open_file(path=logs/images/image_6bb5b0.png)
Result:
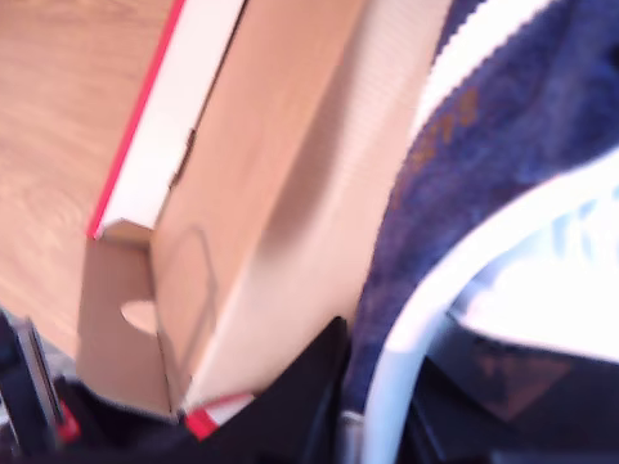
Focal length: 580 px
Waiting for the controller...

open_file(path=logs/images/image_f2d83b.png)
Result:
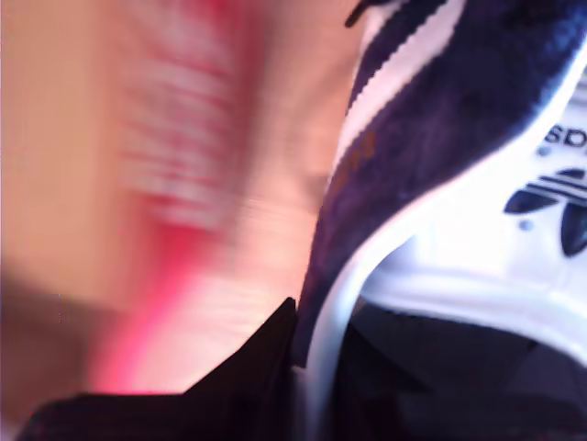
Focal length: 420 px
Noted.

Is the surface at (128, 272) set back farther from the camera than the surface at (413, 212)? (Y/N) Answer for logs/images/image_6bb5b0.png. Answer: Y
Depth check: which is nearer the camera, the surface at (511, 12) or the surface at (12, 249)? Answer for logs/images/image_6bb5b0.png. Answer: Pretty sure it's the surface at (511, 12).
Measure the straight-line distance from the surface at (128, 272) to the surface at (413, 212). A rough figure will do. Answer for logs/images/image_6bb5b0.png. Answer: About 365 mm apart.
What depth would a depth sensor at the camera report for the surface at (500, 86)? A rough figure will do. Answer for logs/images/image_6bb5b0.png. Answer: It's roughly 75 mm from the lens.
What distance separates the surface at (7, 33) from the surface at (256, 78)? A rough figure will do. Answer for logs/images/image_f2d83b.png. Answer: That's roughly 128 mm.
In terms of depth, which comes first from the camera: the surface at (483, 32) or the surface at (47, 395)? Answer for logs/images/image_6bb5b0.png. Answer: The nearer one is the surface at (483, 32).
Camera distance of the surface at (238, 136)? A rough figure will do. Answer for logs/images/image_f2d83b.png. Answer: About 193 mm from the camera.
